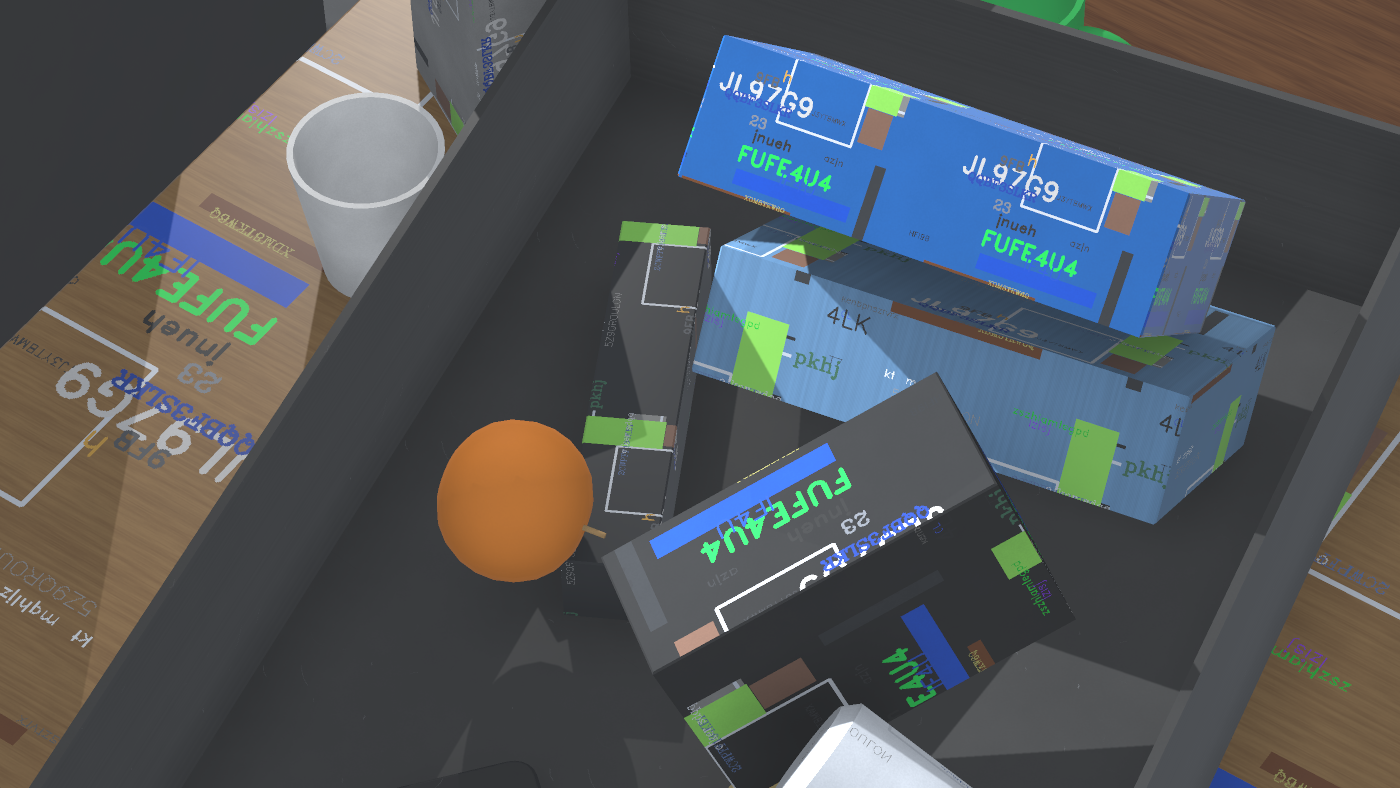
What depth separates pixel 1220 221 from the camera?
1.952 m

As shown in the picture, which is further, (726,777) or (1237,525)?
(1237,525)

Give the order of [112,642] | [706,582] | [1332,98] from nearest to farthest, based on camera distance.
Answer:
[706,582], [112,642], [1332,98]

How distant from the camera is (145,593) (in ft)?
6.665

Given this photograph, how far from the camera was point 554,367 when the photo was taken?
210.6 centimetres

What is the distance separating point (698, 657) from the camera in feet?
6.026

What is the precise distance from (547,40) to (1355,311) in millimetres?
388

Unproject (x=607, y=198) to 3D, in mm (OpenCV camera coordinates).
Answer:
(-43, -91, 2172)

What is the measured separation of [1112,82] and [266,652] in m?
0.455

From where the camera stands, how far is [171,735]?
6.336 feet

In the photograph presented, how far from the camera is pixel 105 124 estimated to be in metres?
2.499

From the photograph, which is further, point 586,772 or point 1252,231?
point 1252,231

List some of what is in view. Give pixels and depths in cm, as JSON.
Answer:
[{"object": "box", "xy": [961, 189], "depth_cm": 187.0}]

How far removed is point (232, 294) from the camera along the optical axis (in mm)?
2142

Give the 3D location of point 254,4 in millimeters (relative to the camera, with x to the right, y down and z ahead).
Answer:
(-247, -216, 2576)

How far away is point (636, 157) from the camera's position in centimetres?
218.9

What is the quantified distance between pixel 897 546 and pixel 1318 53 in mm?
805

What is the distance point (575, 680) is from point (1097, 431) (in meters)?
0.251
